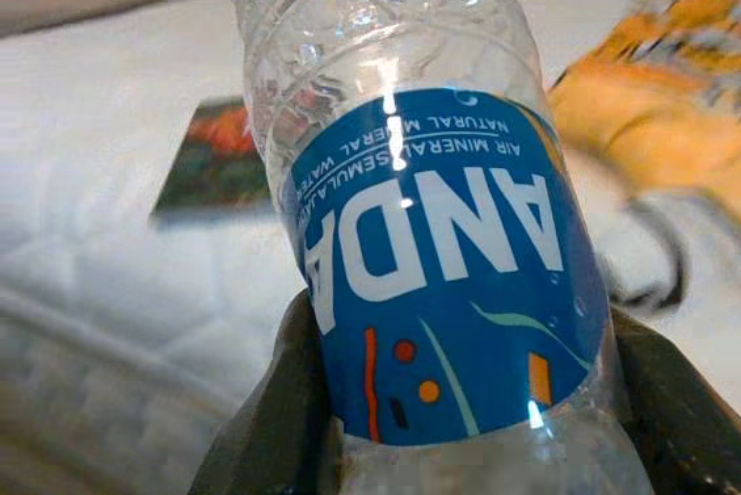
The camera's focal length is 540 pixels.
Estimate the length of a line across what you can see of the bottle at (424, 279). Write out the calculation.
Real span: about 4.1 cm
Edge pixels: (312, 300), (590, 250)
Span in pixels = sqrt((590 - 312)^2 + (300 - 250)^2) = 282 px
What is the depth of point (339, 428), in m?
0.071
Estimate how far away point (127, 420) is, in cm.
44.6
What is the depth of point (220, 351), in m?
0.353
